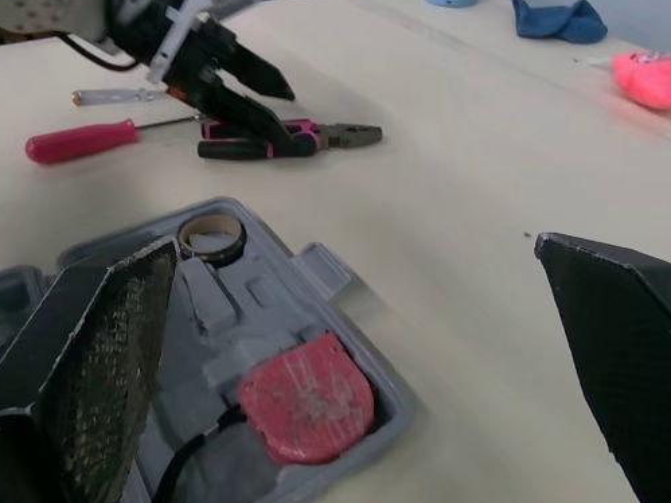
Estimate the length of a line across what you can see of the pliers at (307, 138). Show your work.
Real size: about 15.1 cm
Edges: (200, 142), (380, 136)
Size in pixels = sqrt((380 - 200)^2 + (142 - 136)^2) = 180 px
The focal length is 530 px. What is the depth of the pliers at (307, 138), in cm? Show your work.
Distance = focal length * real size / size in pixels = 530 * 15.1 / 180 = 44.5 cm
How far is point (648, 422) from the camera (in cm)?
6.9
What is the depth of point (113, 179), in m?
0.405
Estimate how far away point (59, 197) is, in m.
0.389
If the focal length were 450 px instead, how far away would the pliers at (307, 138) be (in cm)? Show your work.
Distance = focal length * real size / size in pixels = 450 * 15.1 / 180 = 37.8 cm
